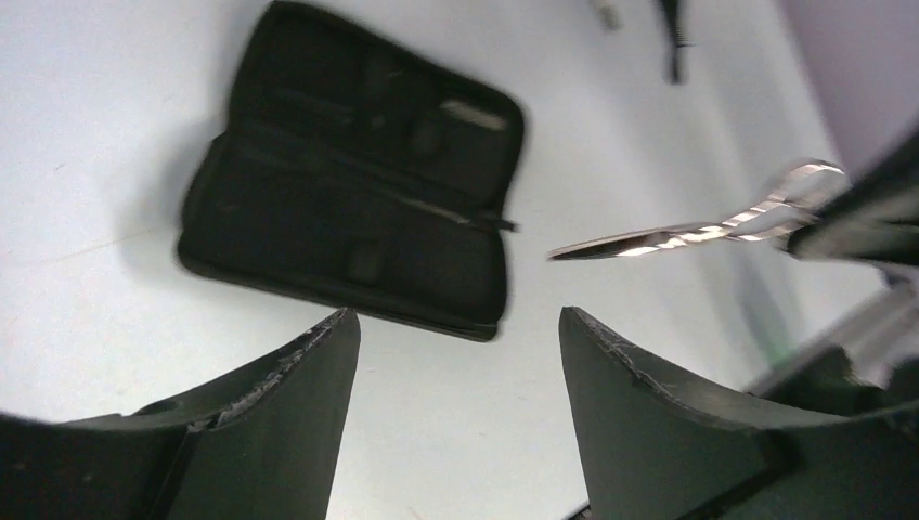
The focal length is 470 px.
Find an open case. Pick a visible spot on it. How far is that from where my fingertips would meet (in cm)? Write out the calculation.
Where the fingertips would meet: at (457, 320), depth ~ 14.9 cm
Open case: at (347, 206), depth ~ 32.5 cm
Forward = object depth - fingertip depth = 32.5 - 14.9 = 17.6 cm
Right of the fingertips ~ -7.9 cm
Down from the fingertips ~ -5.7 cm
Straight-line distance = sqrt(forward**2 + right**2 + down**2) = sqrt(17.6**2 + (-7.9)**2 + (-5.7)**2) = 20.1 cm
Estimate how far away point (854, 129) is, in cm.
63.9
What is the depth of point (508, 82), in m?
0.421
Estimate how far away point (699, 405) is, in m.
0.070
